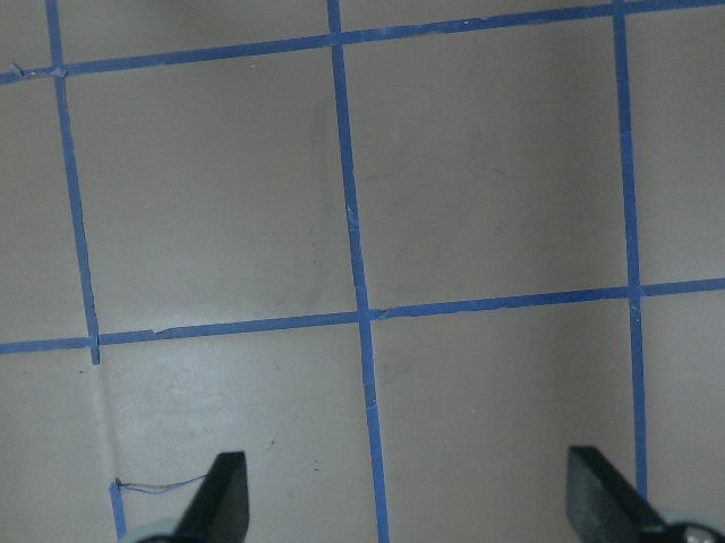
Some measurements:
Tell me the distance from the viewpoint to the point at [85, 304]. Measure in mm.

477 millimeters

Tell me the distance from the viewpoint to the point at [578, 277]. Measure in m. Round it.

0.46 meters

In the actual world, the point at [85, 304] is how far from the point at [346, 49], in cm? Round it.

32 centimeters

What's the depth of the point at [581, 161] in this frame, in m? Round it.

0.45 meters

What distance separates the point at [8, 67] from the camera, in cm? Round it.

46 centimeters

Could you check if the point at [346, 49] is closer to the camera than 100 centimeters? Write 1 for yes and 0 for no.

1

